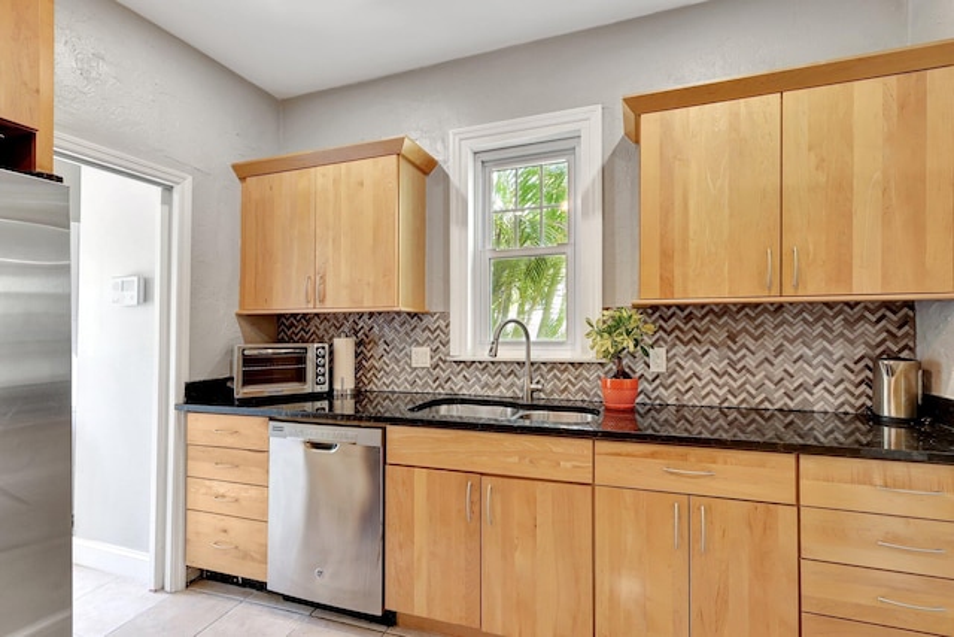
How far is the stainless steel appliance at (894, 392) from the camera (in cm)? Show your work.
Opposite edges: (898, 357), (898, 420)
Actual span ≈ 24.1 cm
Span in pixels = 420 − 357 = 63 px
Focal length ≈ 500 px
Distance from the camera = focal length × actual span / span in pixels = 500 × 24.1 / 63 = 191.3 cm
